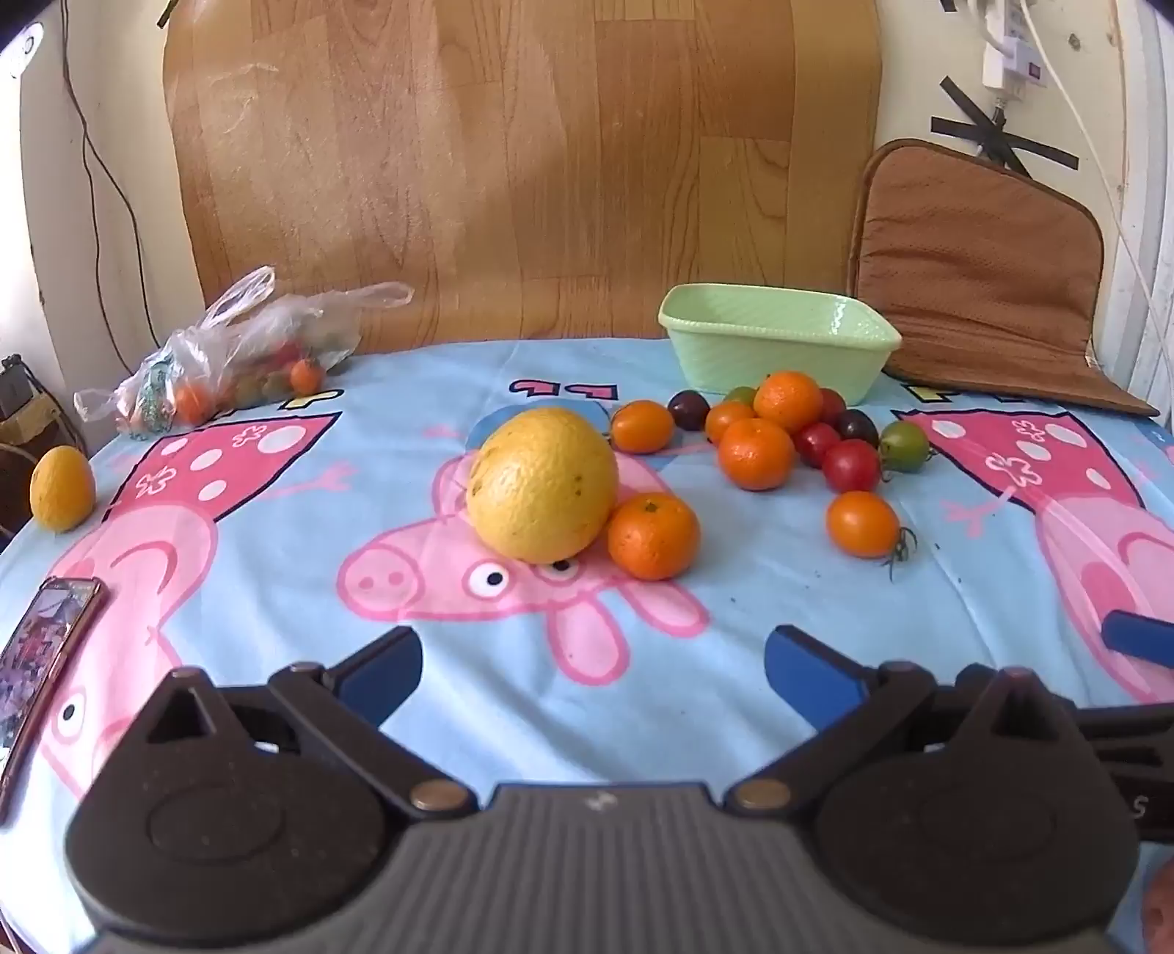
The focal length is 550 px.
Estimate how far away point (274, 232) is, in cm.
46.1
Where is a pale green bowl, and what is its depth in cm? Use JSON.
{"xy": [731, 336], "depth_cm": 32.7}
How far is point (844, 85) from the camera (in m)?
0.347
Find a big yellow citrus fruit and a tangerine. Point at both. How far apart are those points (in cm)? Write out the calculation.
Big yellow citrus fruit: at (544, 478), depth ≈ 19.7 cm
Tangerine: at (654, 531), depth ≈ 20.6 cm
Difference across the image ≈ 4.5 cm
Depth difference = 20.6 - 19.7 = 0.9 cm
Distance = √(difference across the image² + depth difference²) = √(4.5² + 0.9²) = 4.6 cm
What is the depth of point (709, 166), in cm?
42.4
